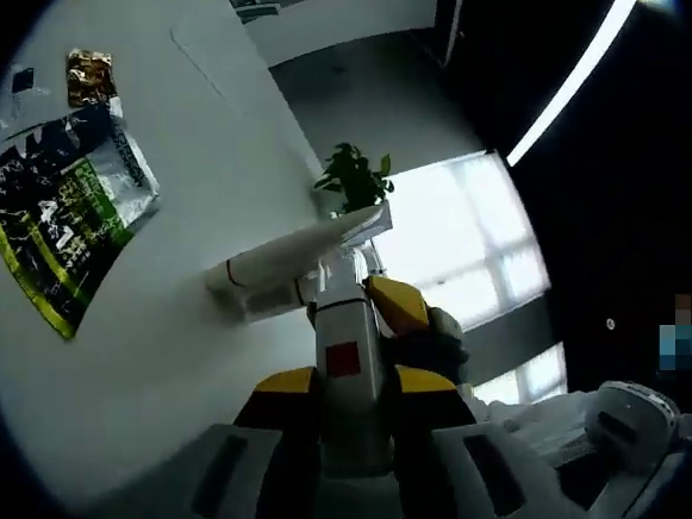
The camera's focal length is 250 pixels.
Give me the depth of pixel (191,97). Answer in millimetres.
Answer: 237mm
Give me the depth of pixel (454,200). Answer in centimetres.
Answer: 250.2cm
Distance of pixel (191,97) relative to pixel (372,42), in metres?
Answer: 3.489m
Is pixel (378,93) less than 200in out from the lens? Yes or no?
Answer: Yes
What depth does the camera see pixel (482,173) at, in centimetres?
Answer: 242.3cm
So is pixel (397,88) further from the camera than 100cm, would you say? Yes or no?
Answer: Yes
